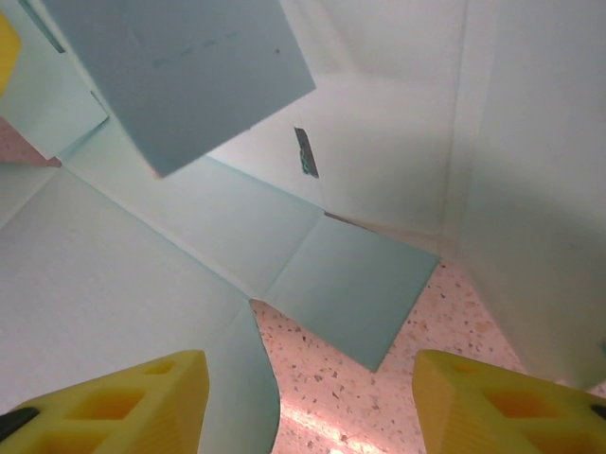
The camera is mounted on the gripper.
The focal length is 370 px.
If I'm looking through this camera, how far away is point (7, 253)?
16.8 cm

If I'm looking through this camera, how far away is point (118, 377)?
7.5 cm

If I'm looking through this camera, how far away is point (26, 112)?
16.4 cm

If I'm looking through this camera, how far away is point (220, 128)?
5.6 cm

